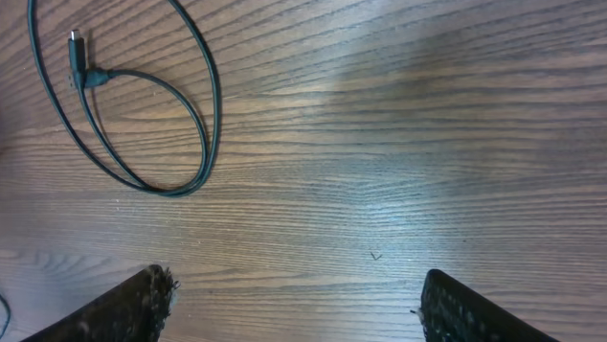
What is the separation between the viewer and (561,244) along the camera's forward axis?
200 mm

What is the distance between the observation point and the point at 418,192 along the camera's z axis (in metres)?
0.215

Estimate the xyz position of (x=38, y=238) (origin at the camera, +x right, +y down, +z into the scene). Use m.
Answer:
(-0.350, 0.089, 0.404)

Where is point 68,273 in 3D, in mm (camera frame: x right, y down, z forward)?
(-323, 141, 420)

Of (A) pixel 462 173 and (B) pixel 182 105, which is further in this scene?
(B) pixel 182 105

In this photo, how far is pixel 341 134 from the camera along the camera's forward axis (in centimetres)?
21.4

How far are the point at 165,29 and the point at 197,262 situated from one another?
8.78 inches

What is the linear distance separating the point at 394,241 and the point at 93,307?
0.209m

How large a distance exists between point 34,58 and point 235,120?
19.4 cm

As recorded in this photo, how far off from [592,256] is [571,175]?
6.0 cm

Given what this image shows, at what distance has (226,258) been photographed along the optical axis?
306 mm

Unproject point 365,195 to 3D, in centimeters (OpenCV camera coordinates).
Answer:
(4.5, 1.8, 22.9)

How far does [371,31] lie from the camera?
0.594 ft

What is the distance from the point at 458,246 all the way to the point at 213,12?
9.27 inches

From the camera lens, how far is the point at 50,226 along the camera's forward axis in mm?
383

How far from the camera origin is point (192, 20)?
0.212 m

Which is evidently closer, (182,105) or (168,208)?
(182,105)

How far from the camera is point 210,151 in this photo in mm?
252

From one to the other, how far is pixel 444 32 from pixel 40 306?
2.189ft

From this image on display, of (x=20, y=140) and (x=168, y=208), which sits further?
(x=20, y=140)

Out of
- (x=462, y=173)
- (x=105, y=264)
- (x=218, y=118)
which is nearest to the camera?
(x=462, y=173)

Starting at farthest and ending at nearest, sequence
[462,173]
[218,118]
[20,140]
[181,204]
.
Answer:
[20,140] → [181,204] → [218,118] → [462,173]

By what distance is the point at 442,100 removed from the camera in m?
0.185
